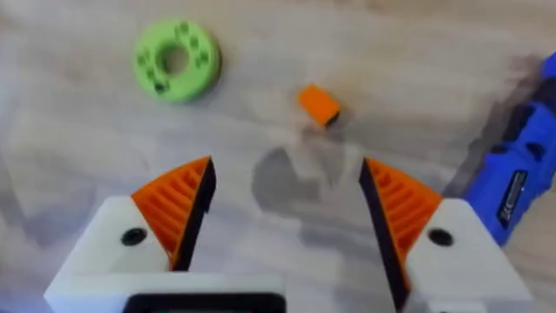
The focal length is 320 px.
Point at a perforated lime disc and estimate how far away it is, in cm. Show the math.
Location: (175, 86)
Endpoints: (134, 60), (219, 60)
Size in pixels = 219 − 134 = 85 px
Physical size ≈ 9.2 cm
Distance = focal length × physical size / size in pixels = 320 × 9.2 / 85 = 34.6 cm
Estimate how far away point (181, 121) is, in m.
0.35
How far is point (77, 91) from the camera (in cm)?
36.5
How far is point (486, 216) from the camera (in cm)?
26.7
